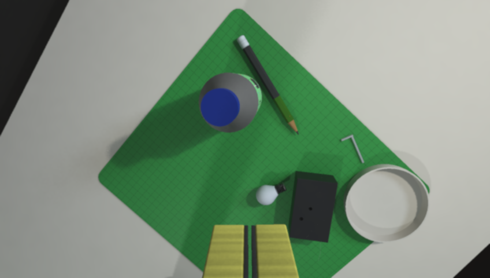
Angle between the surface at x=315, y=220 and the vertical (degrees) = 90
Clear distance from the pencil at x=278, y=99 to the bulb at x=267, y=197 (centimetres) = 6.5
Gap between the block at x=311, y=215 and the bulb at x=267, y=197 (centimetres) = 1.0
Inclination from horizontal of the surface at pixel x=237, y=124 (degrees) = 63
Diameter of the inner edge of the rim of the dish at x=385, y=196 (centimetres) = 9.6
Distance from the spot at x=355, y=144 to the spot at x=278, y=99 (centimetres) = 11.2
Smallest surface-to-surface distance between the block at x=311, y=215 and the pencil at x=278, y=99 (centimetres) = 4.9
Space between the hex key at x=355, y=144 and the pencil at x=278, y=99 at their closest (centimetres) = 5.3
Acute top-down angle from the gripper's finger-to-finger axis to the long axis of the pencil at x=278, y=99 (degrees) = 59
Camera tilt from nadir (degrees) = 13
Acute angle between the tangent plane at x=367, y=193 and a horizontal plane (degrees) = 0
